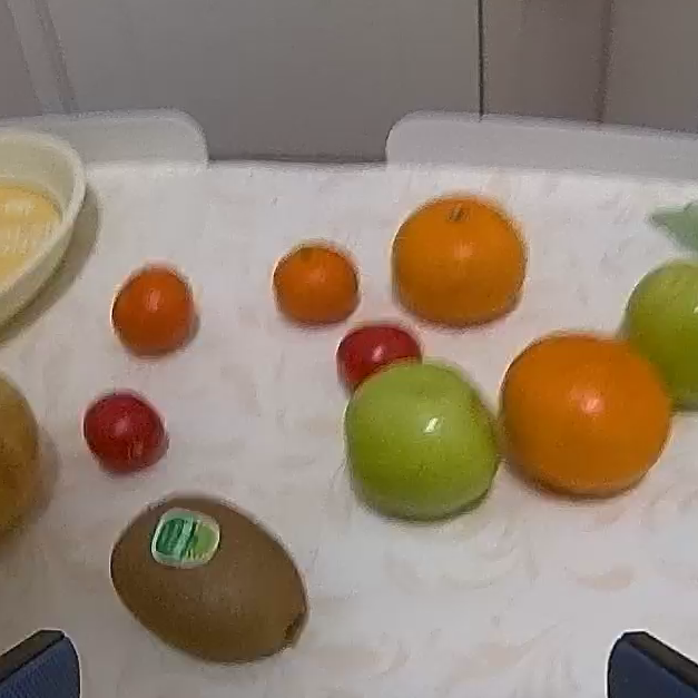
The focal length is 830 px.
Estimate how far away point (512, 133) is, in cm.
39.7
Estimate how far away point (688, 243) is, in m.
0.379
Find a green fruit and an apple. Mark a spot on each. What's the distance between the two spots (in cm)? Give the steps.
Green fruit: pixel (689, 323), depth ≈ 28.5 cm
Apple: pixel (423, 454), depth ≈ 26.3 cm
Gap across the image ≈ 11.3 cm
Depth gap = 28.5 - 26.3 = 2.2 cm
Total distance = √(gap across the image² + depth gap²) = √(11.3² + 2.2²) = 11.5 cm
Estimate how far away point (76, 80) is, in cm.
139.0
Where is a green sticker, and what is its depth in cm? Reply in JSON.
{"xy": [188, 539], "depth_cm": 25.2}
